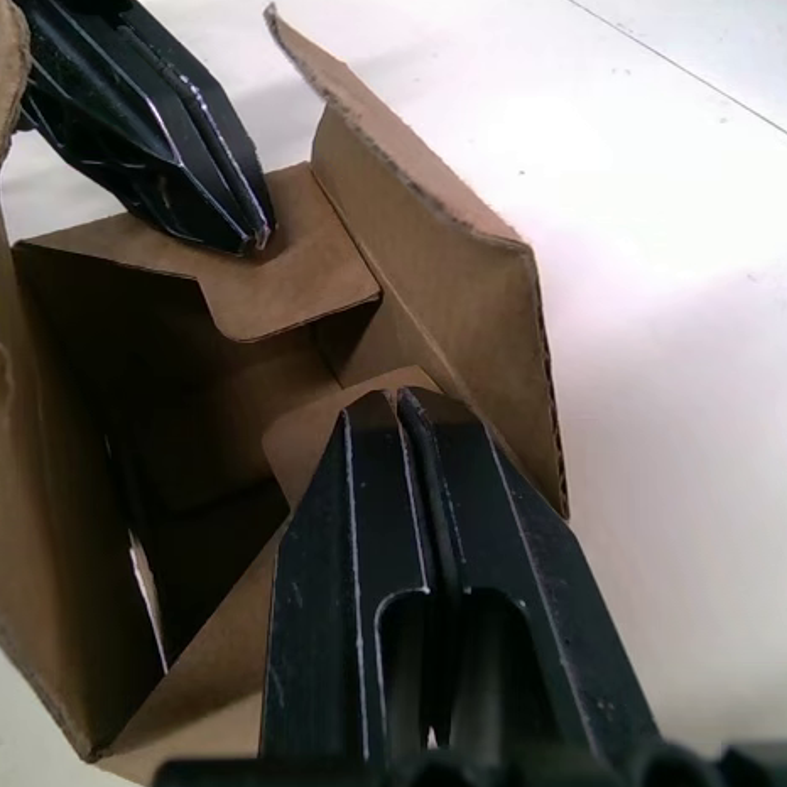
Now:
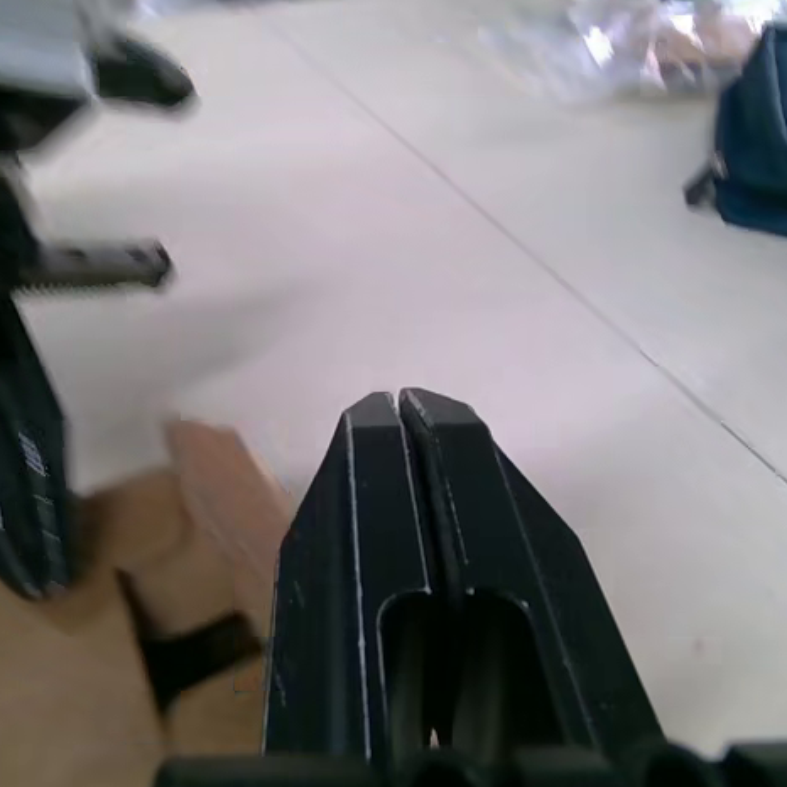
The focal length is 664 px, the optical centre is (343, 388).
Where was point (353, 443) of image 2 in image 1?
on the gripper
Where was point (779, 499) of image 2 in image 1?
out of view
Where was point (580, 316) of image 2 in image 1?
[670, 79]
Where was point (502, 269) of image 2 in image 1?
[574, 38]
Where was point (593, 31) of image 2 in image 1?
out of view
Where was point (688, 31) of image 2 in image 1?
out of view
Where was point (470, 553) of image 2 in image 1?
on the gripper
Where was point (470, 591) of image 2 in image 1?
on the gripper
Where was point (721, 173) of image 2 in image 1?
out of view
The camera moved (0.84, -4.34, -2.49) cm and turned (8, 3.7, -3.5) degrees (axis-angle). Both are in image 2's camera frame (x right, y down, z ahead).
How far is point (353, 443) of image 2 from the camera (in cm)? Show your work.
Same point in image 1: it moves with the camera, so can't triangulate
Depth by eye ~ 7.5 cm
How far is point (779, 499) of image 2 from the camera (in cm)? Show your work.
Same point in image 1: out of view, so can't triangulate
Depth by eye ~ 23.4 cm
